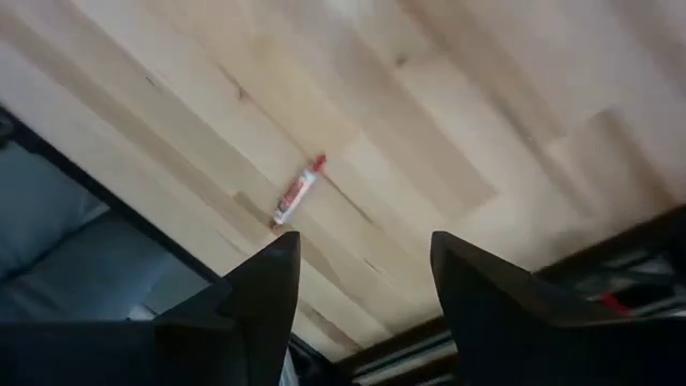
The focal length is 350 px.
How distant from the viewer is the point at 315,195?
0.303 meters

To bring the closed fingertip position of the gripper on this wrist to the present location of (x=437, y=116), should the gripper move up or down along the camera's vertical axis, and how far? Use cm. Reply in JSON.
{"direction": "up", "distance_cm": 7.1}

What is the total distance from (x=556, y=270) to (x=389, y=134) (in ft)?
0.571

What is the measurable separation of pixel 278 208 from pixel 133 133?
14.7 centimetres

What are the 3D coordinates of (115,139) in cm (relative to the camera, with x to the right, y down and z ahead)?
(-21.1, -4.8, 32.3)

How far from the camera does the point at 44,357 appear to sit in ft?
0.112

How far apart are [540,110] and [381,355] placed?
28.7 cm

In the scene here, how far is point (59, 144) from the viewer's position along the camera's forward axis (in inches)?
13.36

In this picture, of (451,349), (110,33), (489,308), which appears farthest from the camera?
(451,349)

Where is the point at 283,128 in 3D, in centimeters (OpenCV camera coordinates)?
(-4.6, -5.0, 27.8)

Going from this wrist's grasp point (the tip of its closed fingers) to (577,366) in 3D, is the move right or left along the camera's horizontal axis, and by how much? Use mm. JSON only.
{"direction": "right", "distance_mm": 25}

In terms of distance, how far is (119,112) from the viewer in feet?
1.003

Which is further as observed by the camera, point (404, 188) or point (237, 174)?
point (237, 174)

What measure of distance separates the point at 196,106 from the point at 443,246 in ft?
0.832

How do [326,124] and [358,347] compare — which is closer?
[326,124]

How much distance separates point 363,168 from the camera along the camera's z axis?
0.279 m

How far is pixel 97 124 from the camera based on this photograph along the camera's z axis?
319 millimetres

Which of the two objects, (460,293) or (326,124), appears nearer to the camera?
(460,293)

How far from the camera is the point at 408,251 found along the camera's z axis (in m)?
0.309

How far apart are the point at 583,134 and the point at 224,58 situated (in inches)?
10.07

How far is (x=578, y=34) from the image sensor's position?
0.666ft

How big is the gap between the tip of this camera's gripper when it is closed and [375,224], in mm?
196

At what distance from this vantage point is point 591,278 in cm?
26.3

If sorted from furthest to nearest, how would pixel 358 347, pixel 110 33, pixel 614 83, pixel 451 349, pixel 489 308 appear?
pixel 358 347 → pixel 451 349 → pixel 110 33 → pixel 614 83 → pixel 489 308

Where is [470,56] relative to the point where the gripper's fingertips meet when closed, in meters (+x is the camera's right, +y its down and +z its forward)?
(0.071, -0.104, 0.113)

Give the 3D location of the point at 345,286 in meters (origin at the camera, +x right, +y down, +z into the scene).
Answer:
(0.004, 0.095, 0.350)

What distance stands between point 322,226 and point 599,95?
225 millimetres
